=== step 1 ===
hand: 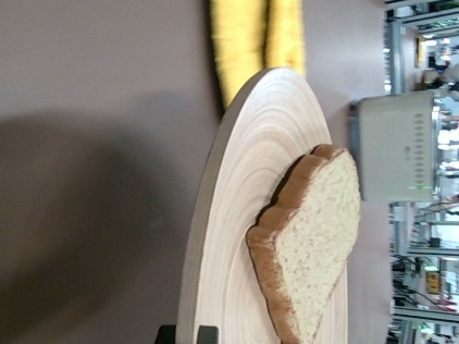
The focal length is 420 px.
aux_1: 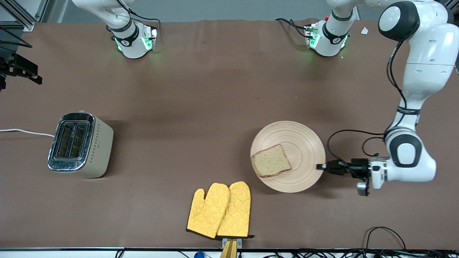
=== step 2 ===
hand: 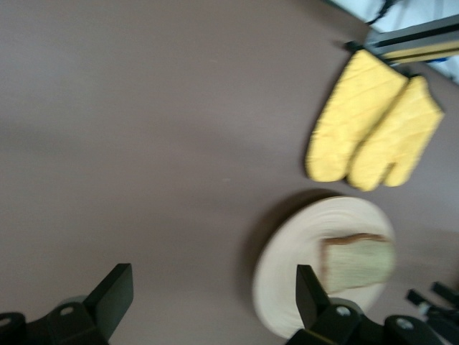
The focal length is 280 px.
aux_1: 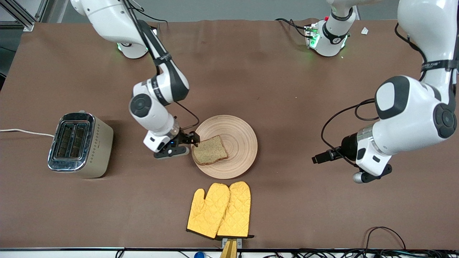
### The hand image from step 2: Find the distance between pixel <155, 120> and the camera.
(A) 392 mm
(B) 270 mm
(A) 392 mm

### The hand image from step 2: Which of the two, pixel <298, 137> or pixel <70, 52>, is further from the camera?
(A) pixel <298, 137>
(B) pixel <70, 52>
(A) pixel <298, 137>

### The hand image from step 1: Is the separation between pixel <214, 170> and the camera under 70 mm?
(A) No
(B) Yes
(A) No

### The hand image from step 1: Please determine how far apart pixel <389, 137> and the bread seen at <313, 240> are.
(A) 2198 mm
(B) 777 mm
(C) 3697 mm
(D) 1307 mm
(B) 777 mm

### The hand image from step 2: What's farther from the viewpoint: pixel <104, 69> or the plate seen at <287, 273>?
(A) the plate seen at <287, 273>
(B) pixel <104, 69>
(A) the plate seen at <287, 273>

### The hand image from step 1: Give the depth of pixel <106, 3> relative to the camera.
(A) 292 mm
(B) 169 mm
(A) 292 mm

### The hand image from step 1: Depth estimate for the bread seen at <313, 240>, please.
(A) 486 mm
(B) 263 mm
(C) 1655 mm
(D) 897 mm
(B) 263 mm

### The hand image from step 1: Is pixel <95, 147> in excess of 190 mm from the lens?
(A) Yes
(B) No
(A) Yes

